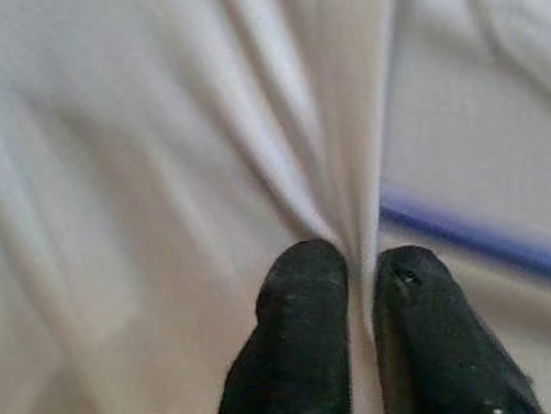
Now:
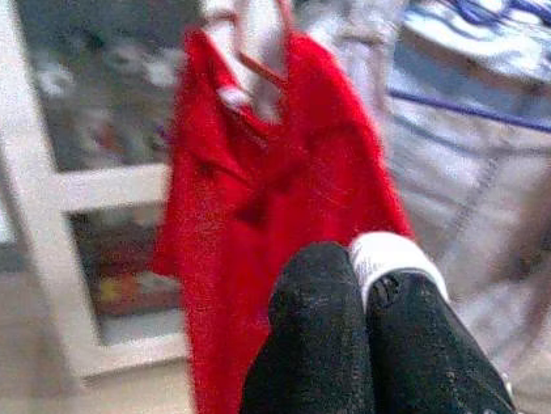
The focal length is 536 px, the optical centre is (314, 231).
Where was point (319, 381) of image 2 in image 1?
on the gripper
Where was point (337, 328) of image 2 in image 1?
on the gripper
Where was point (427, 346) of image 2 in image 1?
on the gripper
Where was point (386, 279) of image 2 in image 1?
on the gripper
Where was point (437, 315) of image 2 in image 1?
on the gripper
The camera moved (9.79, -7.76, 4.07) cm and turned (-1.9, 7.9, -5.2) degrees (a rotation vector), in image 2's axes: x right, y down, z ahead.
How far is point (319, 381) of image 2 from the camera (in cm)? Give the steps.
Match in image 1: it moves with the camera, so can't triangulate
Depth by eye ≈ 6.1 cm
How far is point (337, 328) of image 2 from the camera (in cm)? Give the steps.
Match in image 1: it moves with the camera, so can't triangulate
Depth by eye ≈ 6.8 cm
